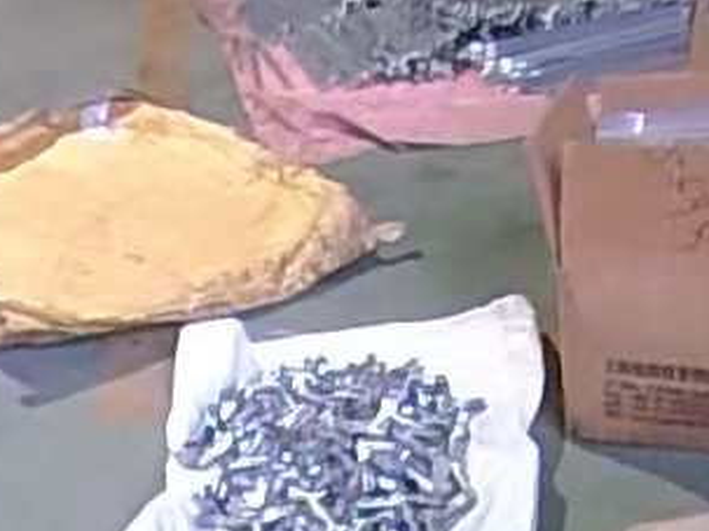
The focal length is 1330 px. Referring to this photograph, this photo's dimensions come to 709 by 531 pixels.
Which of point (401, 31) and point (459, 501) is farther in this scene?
point (401, 31)

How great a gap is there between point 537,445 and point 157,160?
1.107 metres

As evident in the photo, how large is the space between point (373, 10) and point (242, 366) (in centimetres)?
143.7

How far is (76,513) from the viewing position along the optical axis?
4.035 feet

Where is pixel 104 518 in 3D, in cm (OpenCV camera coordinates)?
(-23.0, 23.2, 122.2)

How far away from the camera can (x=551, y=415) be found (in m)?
1.189

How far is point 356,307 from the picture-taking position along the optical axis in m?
1.499

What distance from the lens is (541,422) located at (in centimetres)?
116.8

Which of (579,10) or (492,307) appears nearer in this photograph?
(492,307)

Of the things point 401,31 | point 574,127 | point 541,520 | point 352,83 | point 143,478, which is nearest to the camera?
point 541,520

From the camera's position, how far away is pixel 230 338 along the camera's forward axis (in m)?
1.395

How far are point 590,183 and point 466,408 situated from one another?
0.257 metres

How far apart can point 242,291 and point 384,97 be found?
2.646 ft

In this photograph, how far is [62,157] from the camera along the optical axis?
6.865 feet

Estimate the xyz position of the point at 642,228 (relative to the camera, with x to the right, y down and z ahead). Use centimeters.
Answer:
(24.2, -3.1, 111.4)

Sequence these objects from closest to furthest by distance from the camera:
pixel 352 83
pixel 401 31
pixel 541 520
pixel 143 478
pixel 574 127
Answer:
1. pixel 541 520
2. pixel 574 127
3. pixel 143 478
4. pixel 352 83
5. pixel 401 31

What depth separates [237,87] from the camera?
237.4 centimetres

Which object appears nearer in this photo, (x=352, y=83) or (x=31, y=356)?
(x=31, y=356)

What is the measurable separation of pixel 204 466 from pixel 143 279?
19.36 inches

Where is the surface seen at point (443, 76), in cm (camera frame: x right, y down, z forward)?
(15.5, -32.9, 231.7)

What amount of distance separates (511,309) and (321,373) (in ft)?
0.673

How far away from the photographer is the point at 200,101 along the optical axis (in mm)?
2315

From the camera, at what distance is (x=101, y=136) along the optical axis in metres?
2.133
